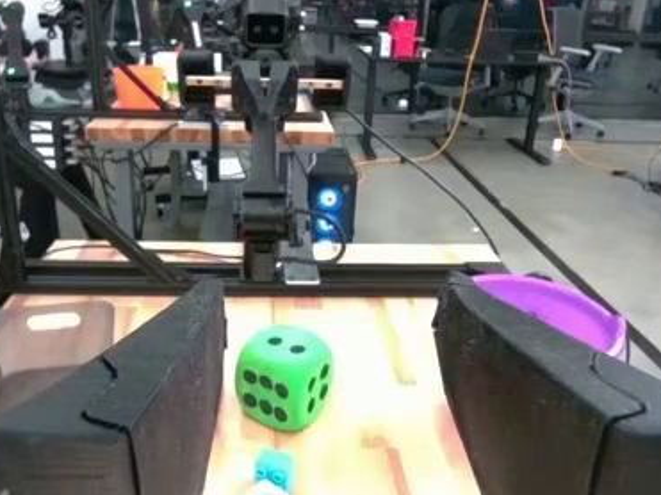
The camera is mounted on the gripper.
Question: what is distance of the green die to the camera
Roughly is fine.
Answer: 0.56 meters

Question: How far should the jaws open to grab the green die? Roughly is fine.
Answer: 0.10 meters

